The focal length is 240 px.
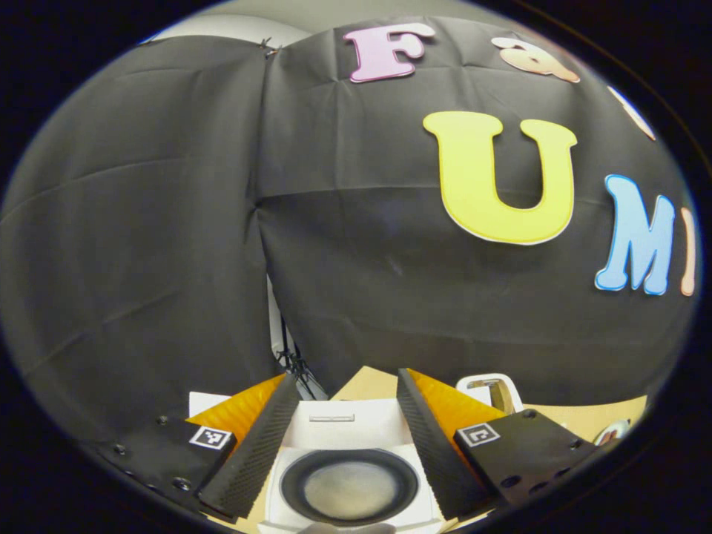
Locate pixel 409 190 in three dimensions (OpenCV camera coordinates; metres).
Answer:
(0.123, -0.200, 0.508)

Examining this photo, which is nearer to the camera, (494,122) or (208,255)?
(494,122)

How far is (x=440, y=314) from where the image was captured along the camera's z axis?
56.1 centimetres

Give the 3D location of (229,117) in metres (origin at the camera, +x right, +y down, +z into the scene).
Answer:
(-0.394, -0.546, 0.527)

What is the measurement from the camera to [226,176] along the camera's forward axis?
0.581 meters

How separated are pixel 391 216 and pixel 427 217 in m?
0.088

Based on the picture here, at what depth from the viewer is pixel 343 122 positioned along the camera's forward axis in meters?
0.529

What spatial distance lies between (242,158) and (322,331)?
696mm

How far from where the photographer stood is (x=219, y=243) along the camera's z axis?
0.602 m

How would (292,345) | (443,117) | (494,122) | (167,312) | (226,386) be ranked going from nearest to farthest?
(494,122), (443,117), (167,312), (226,386), (292,345)

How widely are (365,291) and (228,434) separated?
58.2cm

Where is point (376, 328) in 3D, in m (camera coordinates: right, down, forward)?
(0.060, 0.202, 0.656)

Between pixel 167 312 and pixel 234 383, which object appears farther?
pixel 234 383

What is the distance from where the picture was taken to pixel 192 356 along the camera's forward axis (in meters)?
0.540

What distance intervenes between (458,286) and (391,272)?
0.561ft

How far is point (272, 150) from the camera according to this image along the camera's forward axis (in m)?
0.636

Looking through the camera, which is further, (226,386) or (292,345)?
(292,345)

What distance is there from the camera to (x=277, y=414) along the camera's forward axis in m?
0.092

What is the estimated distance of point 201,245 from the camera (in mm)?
557

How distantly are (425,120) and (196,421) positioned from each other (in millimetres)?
637

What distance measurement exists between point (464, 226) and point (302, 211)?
1.452 ft

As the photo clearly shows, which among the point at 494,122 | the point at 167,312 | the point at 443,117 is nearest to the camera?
the point at 494,122

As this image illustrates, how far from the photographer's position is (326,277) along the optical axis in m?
0.683
